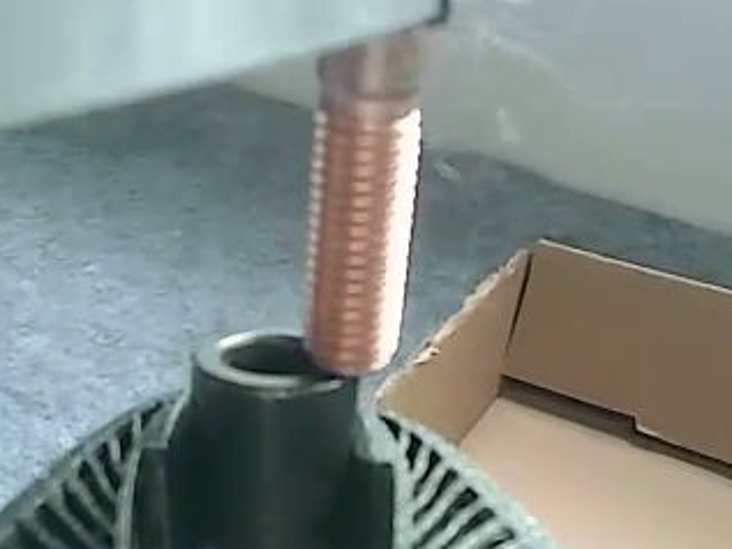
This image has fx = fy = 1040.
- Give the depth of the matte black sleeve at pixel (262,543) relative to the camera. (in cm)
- 11 centimeters
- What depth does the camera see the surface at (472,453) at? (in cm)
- 35 centimeters
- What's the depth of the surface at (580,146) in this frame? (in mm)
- 533 millimeters
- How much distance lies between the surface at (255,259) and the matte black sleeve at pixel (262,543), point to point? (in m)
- 0.37 meters
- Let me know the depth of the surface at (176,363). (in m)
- 0.40 meters
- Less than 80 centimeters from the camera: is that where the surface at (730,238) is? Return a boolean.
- true
